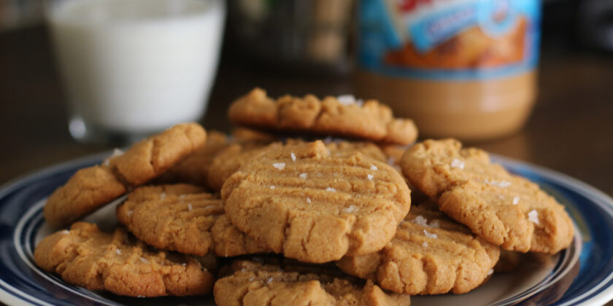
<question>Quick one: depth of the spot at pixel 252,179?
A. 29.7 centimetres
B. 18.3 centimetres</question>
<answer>A. 29.7 centimetres</answer>
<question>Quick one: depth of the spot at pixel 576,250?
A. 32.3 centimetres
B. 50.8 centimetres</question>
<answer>A. 32.3 centimetres</answer>
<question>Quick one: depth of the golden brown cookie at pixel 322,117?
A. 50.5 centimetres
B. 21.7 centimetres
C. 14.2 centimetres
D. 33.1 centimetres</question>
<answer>D. 33.1 centimetres</answer>
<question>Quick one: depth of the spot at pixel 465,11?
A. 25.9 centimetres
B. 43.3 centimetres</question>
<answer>B. 43.3 centimetres</answer>
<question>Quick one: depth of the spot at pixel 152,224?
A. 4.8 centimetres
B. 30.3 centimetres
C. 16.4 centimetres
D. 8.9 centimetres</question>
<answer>B. 30.3 centimetres</answer>
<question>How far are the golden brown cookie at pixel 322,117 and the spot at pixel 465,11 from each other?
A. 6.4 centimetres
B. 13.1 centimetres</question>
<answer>B. 13.1 centimetres</answer>
